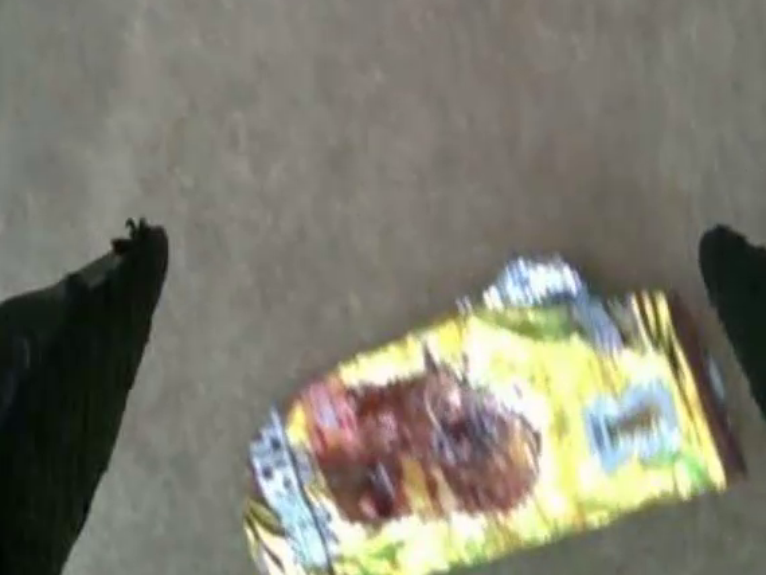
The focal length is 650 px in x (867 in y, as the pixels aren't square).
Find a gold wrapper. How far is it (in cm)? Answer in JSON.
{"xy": [500, 433], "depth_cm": 25.4}
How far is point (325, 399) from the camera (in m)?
0.29
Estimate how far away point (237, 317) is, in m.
0.33
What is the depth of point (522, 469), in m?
0.25
